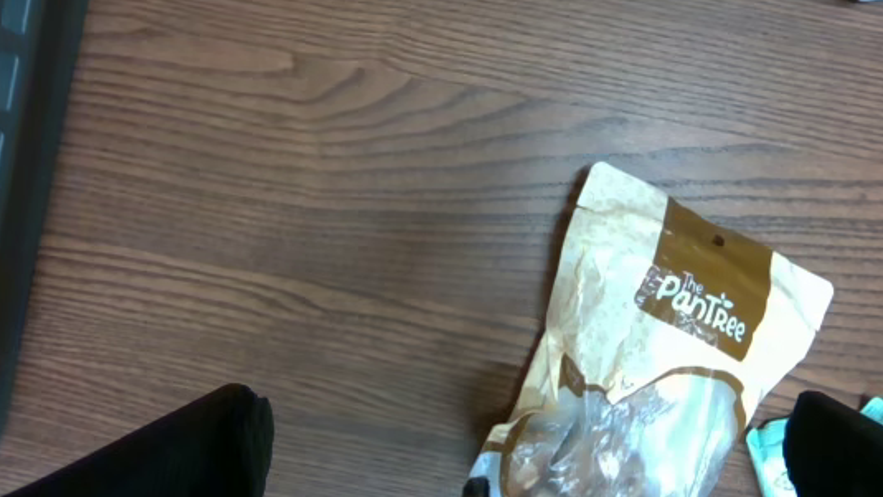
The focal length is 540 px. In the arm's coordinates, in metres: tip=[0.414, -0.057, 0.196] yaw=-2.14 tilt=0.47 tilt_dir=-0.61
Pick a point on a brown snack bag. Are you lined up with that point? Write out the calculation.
Brown snack bag: at (687, 314)
Going straight down, the gripper lands at: (509, 294)
Offset right in the image ≈ 0.086 m
Offset up in the image ≈ -0.005 m
Image right, in the arm's axes = (cos(yaw), sin(yaw)) = (cos(-2.14), sin(-2.14)) = (-0.539, -0.842)
Image up, in the arm's axes = (-sin(yaw), cos(yaw)) = (0.842, -0.539)
Move = offset right × image right + offset up × image up = 0.086 × (-0.539, -0.842) + (-0.005) × (0.842, -0.539) = (-0.051, -0.070) m
Goal = tip + move = (0.414, -0.057) + (-0.051, -0.070) = (0.363, -0.127) m
Length of the move = √((-0.051)² + (-0.070)²) = 0.087 m
Lined up (within 0.02 m)? 0.087 ≥ 0.02, so no
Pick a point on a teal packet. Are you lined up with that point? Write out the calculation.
Teal packet: at (764, 440)
Going straight down, the gripper lands at: (509, 294)
Offset right in the image ≈ 0.142 m
Offset up in the image ≈ -0.080 m
Image right, in the arm's axes = (cos(yaw), sin(yaw)) = (cos(-2.14), sin(-2.14)) = (-0.539, -0.842)
Image up, in the arm's axes = (-sin(yaw), cos(yaw)) = (0.842, -0.539)
Move = offset right × image right + offset up × image up = 0.142 × (-0.539, -0.842) + (-0.080) × (0.842, -0.539) = (-0.144, -0.076) m
Goal = tip + move = (0.414, -0.057) + (-0.144, -0.076) = (0.270, -0.133) m
Length of the move = √((-0.144)² + (-0.076)²) = 0.163 m
Lined up (within 0.02 m)? 0.163 ≥ 0.02, so no
